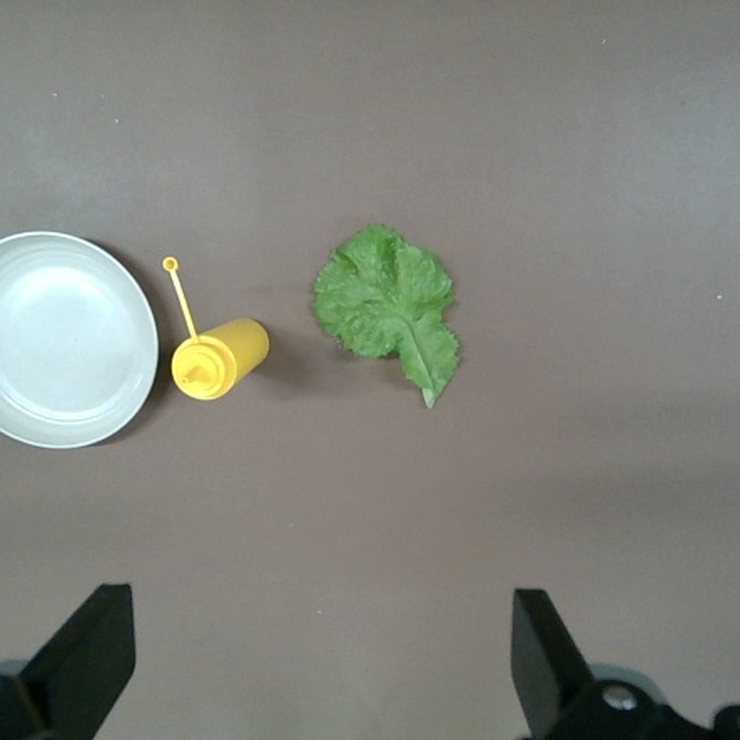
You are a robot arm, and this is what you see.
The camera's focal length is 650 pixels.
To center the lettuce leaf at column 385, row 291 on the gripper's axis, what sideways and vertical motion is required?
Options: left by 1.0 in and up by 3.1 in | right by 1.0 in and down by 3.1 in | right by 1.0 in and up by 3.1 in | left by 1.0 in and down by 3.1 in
right by 1.0 in and up by 3.1 in

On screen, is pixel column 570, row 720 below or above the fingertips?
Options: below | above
below

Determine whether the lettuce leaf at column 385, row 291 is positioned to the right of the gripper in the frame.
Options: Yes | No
Yes

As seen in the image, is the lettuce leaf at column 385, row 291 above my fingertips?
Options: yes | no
yes

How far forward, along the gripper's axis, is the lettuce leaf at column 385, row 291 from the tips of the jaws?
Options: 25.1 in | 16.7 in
16.7 in

